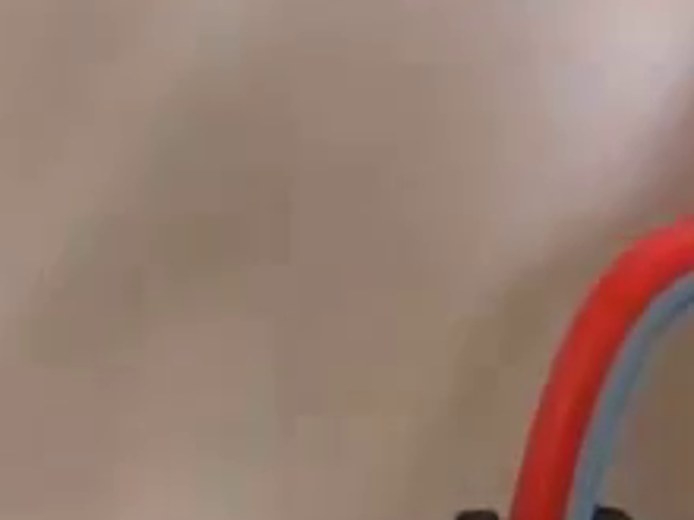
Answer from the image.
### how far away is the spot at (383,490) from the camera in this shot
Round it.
12 cm, roughly.

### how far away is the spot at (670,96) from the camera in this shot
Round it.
12 cm, roughly.

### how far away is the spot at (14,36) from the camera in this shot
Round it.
12 cm, roughly.

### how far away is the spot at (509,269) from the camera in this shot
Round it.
12 cm, roughly.

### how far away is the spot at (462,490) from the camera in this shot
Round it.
12 cm, roughly.

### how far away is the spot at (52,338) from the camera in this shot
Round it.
12 cm, roughly.

